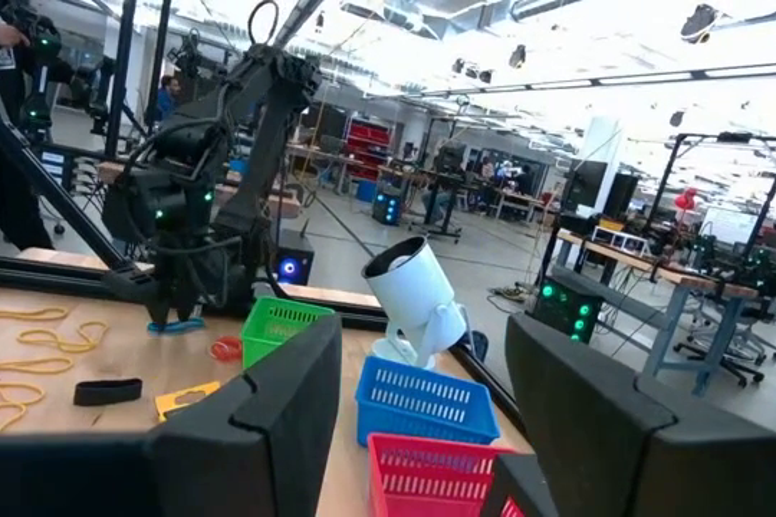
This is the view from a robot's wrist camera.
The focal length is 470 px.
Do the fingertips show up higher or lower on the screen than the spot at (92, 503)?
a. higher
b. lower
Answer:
a
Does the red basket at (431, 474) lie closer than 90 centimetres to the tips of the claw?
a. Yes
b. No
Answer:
a
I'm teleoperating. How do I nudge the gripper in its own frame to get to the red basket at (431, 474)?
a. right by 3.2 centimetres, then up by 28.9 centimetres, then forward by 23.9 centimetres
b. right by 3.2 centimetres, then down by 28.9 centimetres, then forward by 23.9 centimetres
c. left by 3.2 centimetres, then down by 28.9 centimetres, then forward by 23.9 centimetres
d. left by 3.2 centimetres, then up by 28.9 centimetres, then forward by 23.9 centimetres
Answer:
b
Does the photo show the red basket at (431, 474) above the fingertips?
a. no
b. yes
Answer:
a
